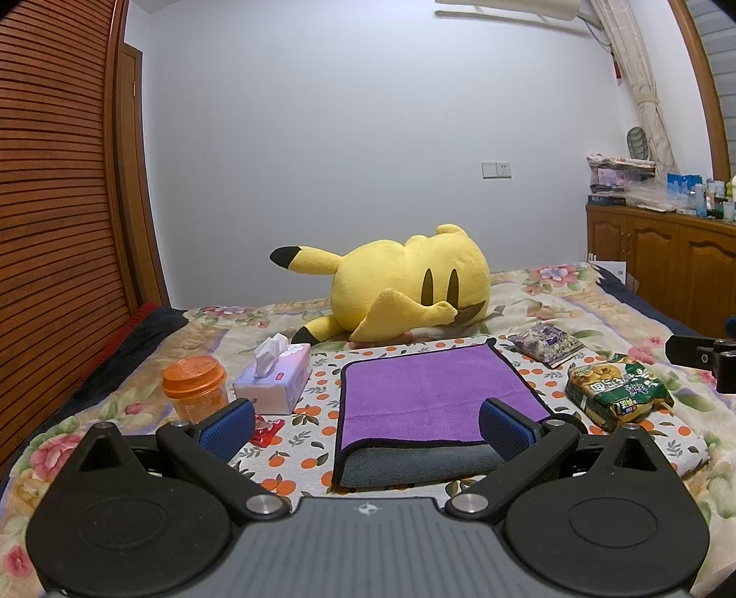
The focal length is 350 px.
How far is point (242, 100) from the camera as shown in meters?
1.626

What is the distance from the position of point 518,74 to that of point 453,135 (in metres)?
0.611

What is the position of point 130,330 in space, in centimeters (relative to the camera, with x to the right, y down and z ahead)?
(-64.7, 7.6, 78.9)

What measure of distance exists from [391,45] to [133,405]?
1.993 meters

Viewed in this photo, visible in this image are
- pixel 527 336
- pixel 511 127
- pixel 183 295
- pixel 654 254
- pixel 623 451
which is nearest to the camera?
pixel 623 451

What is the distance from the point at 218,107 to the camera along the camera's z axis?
163.0cm

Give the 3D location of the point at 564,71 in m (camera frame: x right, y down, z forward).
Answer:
(1.200, -1.433, 1.557)

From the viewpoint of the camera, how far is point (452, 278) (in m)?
0.776

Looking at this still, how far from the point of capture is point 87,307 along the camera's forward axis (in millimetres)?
669

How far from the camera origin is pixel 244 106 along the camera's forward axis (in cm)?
163.6

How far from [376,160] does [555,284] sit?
113.2 centimetres

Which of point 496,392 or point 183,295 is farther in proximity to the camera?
point 183,295

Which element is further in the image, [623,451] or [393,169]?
[393,169]

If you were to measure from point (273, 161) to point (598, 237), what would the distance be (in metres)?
1.892

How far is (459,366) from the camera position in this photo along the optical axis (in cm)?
59.4

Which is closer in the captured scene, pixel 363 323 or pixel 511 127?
pixel 363 323

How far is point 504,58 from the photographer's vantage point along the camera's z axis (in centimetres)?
156.6

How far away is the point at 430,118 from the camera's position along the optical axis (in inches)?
66.08

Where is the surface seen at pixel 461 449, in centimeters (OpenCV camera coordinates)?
(10.7, 17.0, 36.0)

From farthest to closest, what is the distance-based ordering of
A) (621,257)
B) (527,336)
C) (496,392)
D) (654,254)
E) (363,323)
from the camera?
(621,257) → (654,254) → (363,323) → (527,336) → (496,392)

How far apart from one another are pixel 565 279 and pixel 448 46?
147.6 cm

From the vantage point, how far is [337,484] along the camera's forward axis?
1.127ft

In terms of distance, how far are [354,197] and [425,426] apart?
60.23 inches
